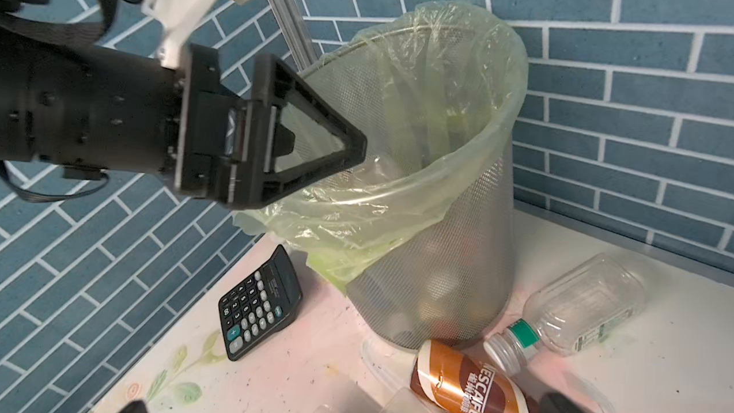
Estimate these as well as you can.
Q: A rope from the camera is just long enough to reach the black calculator. Would it reach the brown bottle at pixel <462, 385> too?
A: yes
Q: Horizontally in the camera view, the space between the black calculator and the brown bottle at pixel <462, 385> lies on which side of the black calculator, right or left?
A: right
Q: Would the black calculator have to shift left in the image to move horizontally toward the brown bottle at pixel <462, 385>?
A: no
Q: Suppose the brown bottle at pixel <462, 385> were placed in the black calculator's spot. Would it appear larger in the camera image than it does now?
A: no
